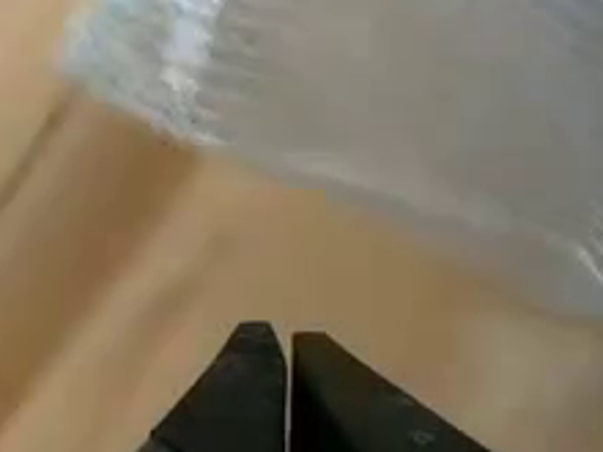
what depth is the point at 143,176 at 13.4 cm
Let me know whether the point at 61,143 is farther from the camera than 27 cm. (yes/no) no
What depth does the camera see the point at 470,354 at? 13.0 cm
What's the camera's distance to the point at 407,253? 13.3 cm
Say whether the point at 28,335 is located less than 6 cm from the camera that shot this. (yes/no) no
